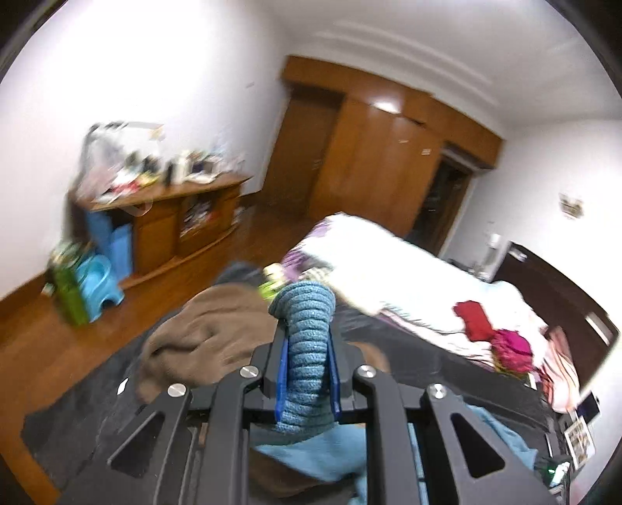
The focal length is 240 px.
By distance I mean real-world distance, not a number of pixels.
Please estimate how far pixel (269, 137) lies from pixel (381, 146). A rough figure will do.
~178 cm
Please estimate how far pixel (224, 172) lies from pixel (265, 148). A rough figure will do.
~146 cm
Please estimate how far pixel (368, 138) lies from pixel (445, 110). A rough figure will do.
~127 cm
